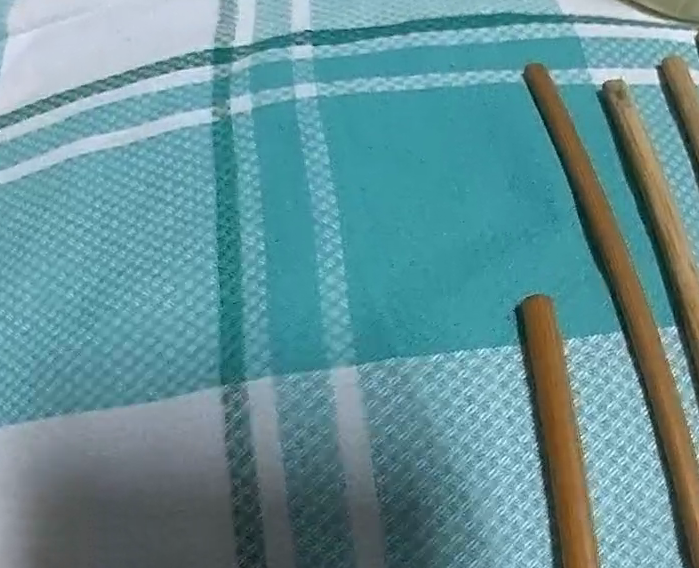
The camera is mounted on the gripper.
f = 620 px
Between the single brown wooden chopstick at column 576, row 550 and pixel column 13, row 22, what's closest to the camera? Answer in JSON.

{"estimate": "single brown wooden chopstick at column 576, row 550"}

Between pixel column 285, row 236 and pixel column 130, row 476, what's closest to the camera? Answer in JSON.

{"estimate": "pixel column 130, row 476"}

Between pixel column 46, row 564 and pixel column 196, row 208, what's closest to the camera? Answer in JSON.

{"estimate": "pixel column 46, row 564"}

